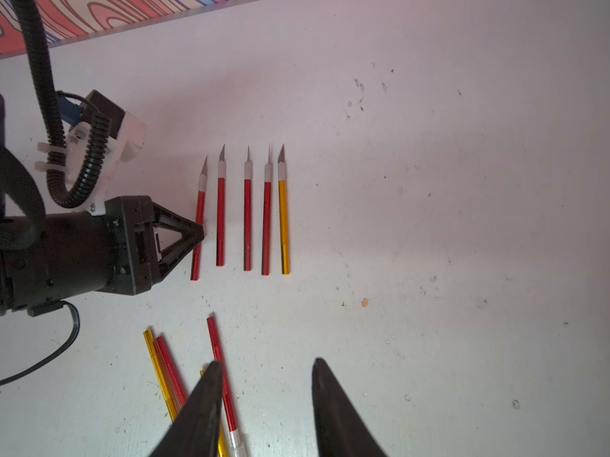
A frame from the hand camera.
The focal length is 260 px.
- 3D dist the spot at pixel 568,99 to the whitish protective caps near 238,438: 43.7 centimetres.
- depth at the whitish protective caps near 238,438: 22.8 centimetres.
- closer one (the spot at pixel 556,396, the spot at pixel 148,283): The spot at pixel 148,283.
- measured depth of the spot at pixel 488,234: 26.1 centimetres.
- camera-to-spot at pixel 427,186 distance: 27.6 centimetres.
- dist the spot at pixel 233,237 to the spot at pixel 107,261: 12.2 centimetres.
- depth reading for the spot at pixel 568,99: 28.9 centimetres.
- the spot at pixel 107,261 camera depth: 17.5 centimetres.
